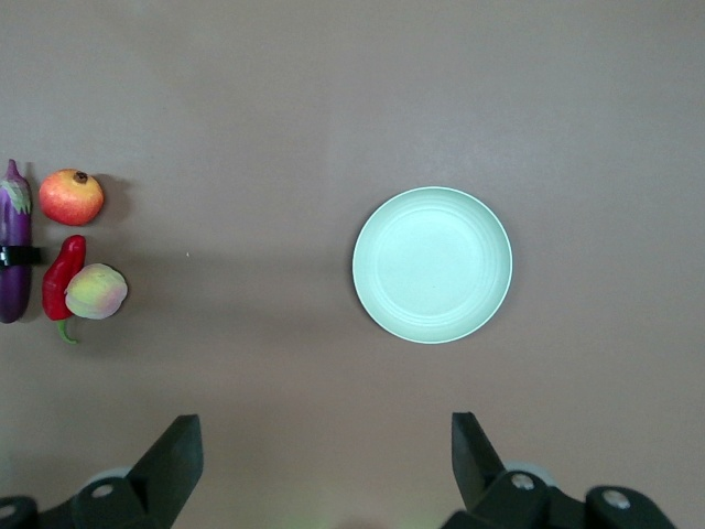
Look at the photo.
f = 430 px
- Which is nearer to us in this shot, the spot at pixel (x=91, y=285) or the spot at pixel (x=67, y=433)? Answer in a sentence.
- Of the spot at pixel (x=91, y=285) and the spot at pixel (x=67, y=433), nearest the camera position is the spot at pixel (x=91, y=285).
- For this image, determine the depth of the spot at pixel (x=264, y=430). A rough figure will do. Answer in a sentence.
- From the viewpoint of this photo, the spot at pixel (x=264, y=430) is 0.69 m away.
- Depth to the spot at pixel (x=345, y=247), please. A rough figure will do. Answer in a sentence.
- Along the camera's viewing axis, the spot at pixel (x=345, y=247) is 0.63 m out.
